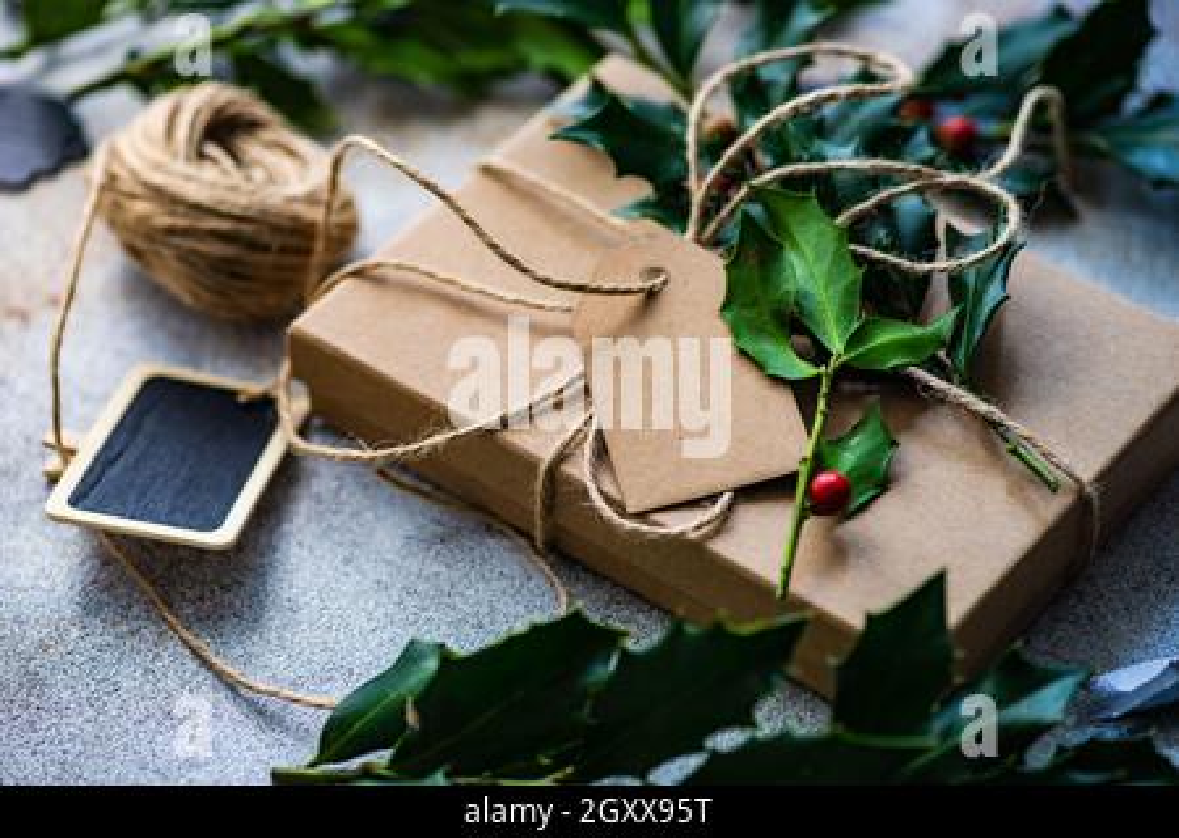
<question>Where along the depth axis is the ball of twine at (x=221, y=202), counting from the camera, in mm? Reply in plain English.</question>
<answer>The ball of twine at (x=221, y=202) is at a depth of 570 millimetres.</answer>
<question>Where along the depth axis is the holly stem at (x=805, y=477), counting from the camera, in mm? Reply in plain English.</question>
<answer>The holly stem at (x=805, y=477) is at a depth of 509 millimetres.</answer>
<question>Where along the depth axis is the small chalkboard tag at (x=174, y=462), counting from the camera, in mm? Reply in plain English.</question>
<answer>The small chalkboard tag at (x=174, y=462) is at a depth of 555 millimetres.</answer>
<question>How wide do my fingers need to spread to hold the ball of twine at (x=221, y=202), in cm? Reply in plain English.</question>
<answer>Edge to edge, the ball of twine at (x=221, y=202) spans 5.4 centimetres.</answer>
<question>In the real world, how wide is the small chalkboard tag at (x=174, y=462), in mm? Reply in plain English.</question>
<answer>The small chalkboard tag at (x=174, y=462) has a width of 42 millimetres.</answer>
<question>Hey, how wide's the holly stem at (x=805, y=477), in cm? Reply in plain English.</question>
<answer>The span of the holly stem at (x=805, y=477) from edge to edge is 0.3 centimetres.</answer>
